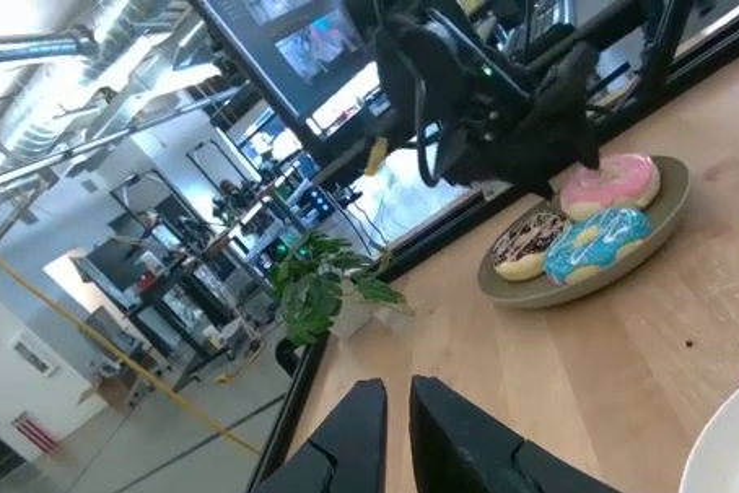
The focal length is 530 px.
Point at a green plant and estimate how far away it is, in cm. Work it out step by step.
Position in the image: (323, 261)
Edges: (281, 299), (371, 262)
Apparent size = sqrt((371 - 281)**2 + (299 - 262)**2) = 97 px
Real size ~ 12.1 cm
Distance from the camera = focal length * real size / apparent size = 530 * 12.1 / 97 = 66.1 cm
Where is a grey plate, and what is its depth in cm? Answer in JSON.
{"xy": [536, 293], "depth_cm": 44.2}
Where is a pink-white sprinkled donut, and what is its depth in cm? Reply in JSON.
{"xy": [622, 186], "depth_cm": 42.2}
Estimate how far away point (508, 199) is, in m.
0.652
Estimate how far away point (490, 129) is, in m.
0.427
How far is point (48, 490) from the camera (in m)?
3.783
